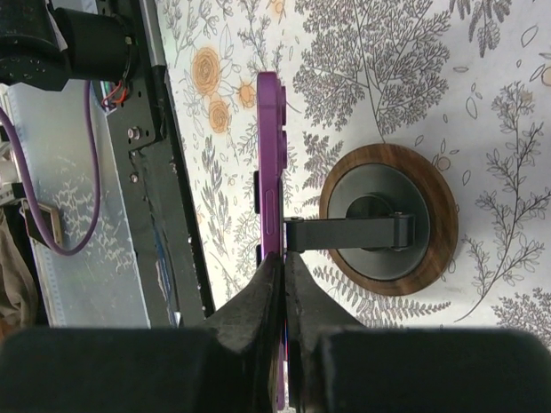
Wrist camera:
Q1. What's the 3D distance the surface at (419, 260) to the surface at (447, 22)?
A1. 0.126 metres.

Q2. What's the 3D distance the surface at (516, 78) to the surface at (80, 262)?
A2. 0.618 metres.

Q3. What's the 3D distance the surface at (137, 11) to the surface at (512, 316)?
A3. 0.405 metres.

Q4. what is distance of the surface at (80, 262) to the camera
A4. 0.607 metres.

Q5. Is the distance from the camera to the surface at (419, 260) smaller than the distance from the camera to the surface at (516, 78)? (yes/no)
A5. No.

